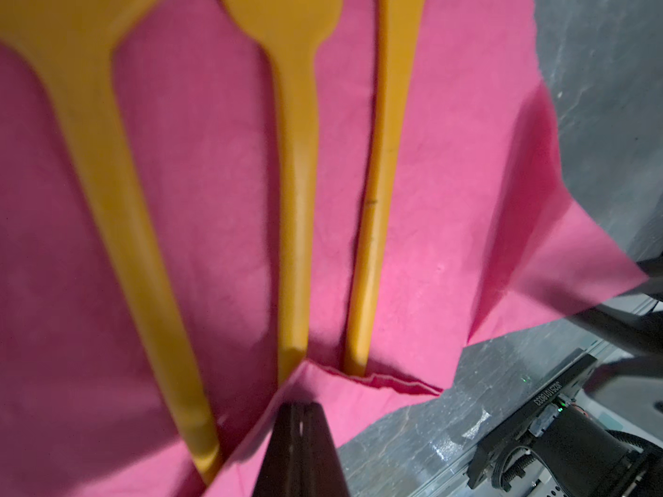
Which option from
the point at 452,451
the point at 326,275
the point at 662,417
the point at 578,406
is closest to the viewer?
the point at 326,275

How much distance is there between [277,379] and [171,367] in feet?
0.102

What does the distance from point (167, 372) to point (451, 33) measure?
9.5 cm

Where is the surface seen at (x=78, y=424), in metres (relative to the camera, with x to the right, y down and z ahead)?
(-0.055, 0.035, 0.063)

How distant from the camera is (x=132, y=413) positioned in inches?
2.73

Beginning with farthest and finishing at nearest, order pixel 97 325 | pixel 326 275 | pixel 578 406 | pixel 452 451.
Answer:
pixel 578 406 → pixel 452 451 → pixel 326 275 → pixel 97 325

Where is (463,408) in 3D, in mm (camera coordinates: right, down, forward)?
(86, 100, 224)

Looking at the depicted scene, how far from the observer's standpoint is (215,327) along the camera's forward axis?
2.84 inches

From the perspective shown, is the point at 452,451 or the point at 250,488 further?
the point at 452,451

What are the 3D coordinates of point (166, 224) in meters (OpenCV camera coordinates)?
(-0.031, -0.004, 0.057)

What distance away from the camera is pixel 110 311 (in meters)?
0.057

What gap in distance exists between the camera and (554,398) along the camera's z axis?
1.125ft

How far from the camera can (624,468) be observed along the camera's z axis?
11.60 inches

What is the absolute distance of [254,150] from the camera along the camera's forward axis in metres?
0.060

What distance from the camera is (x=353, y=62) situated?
0.212ft

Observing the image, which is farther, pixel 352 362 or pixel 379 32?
pixel 352 362

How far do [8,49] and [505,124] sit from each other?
0.113 metres

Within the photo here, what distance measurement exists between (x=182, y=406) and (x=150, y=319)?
0.084 ft

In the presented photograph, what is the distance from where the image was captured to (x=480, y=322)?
142 mm

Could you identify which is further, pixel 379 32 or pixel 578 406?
pixel 578 406

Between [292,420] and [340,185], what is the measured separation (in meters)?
0.058

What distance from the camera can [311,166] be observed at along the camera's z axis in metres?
0.064
